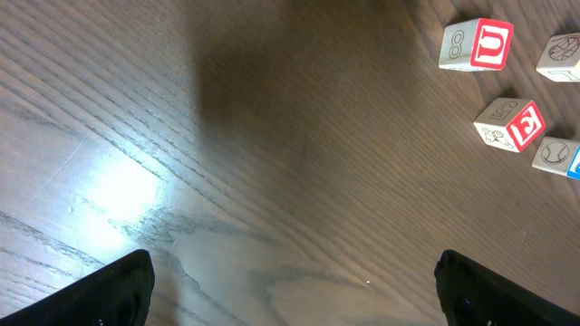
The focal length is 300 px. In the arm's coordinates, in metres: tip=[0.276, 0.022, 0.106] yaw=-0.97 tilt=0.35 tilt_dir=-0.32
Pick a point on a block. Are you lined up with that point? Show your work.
Block: pixel (478, 37)
Going straight down, the gripper lands at: (242, 171)
Gap right in the image: about 0.153 m
Gap up in the image: about 0.093 m
Image right, in the arm's axes = (cos(yaw), sin(yaw)) = (cos(-0.97), sin(-0.97)) = (0.565, -0.825)
Image up, in the arm's axes = (-sin(yaw), cos(yaw)) = (0.825, 0.565)
Move = gap right * image right + gap up * image up = 0.153 * (0.565, -0.825) + 0.093 * (0.825, 0.565) = (0.163, -0.074) m
Goal = tip + move = (0.276, 0.022) + (0.163, -0.074) = (0.439, -0.052) m
Distance to move = sqrt(0.163^2 + (-0.074)^2) = 0.179 m
Lined up (within 0.02 m)? 0.179 >= 0.02, so no
